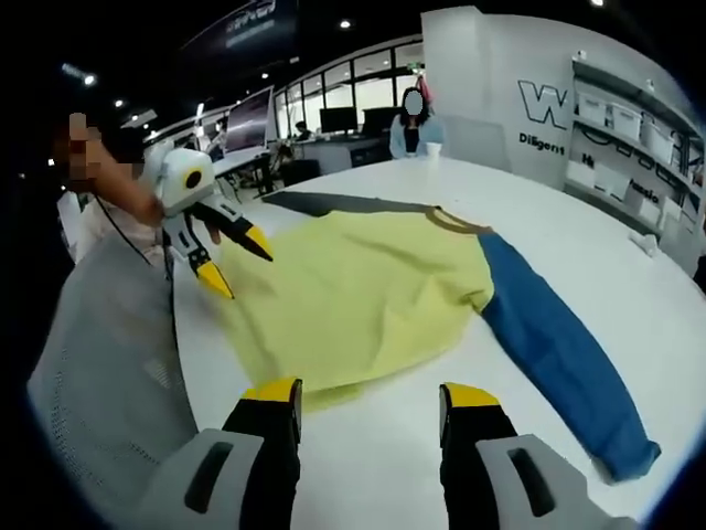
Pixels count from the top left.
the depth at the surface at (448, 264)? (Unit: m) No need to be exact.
~0.29 m

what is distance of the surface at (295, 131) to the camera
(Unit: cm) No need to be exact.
~466 cm

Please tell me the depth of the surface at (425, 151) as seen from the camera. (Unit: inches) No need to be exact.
~71 in

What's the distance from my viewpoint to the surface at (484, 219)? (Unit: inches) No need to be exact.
~17 in

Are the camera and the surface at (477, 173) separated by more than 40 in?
no

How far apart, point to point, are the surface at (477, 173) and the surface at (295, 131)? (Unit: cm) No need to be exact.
~541 cm

